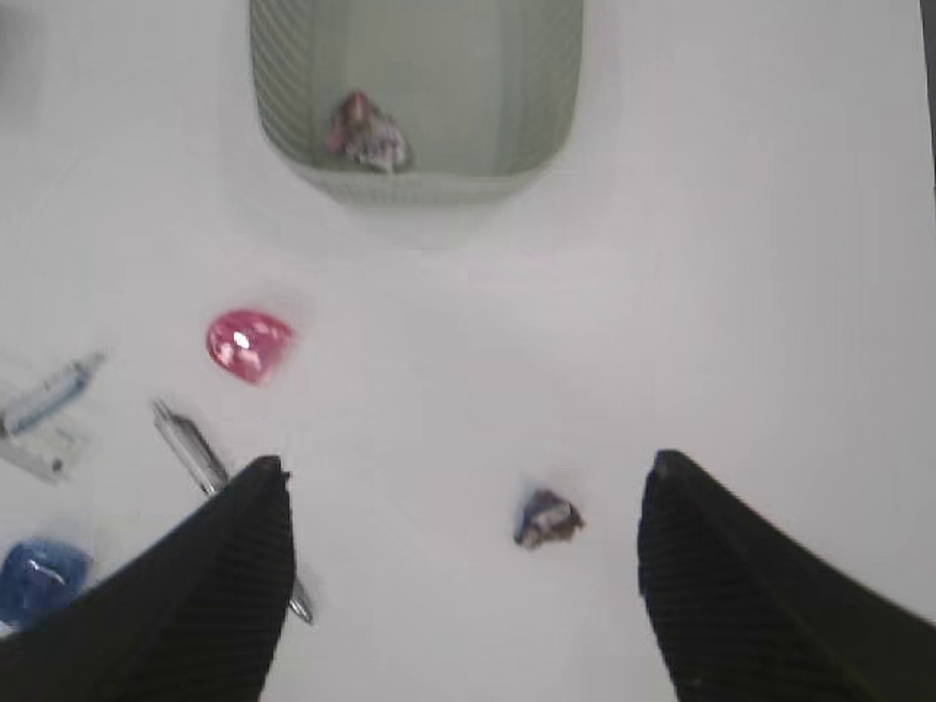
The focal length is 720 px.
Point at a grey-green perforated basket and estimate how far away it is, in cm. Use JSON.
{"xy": [307, 88], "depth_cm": 41.2}
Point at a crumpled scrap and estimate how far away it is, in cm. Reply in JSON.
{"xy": [369, 132], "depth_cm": 40.9}
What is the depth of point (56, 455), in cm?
37.8
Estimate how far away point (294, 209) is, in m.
0.412
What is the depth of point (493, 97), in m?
0.425
